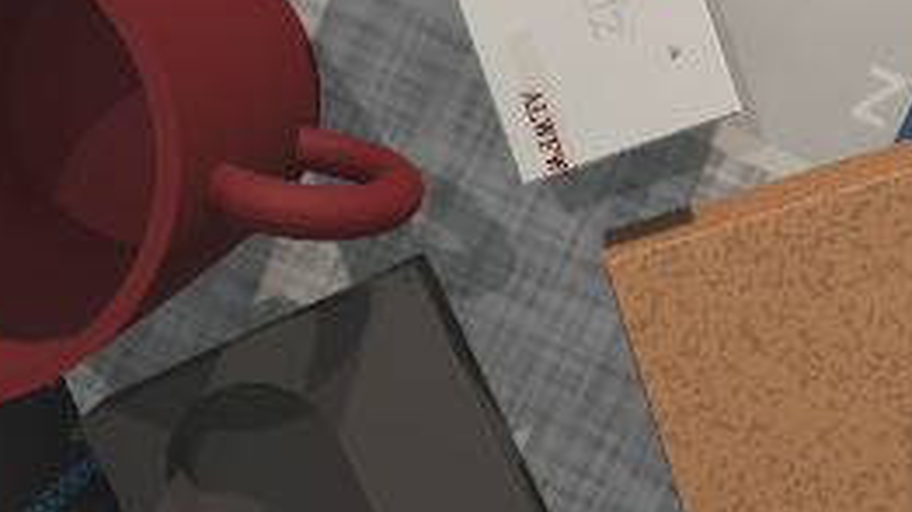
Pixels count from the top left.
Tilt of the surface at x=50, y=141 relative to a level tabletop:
0 deg
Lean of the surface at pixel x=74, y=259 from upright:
2 deg
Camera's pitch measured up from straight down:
14 deg
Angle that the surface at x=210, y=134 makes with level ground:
90 deg
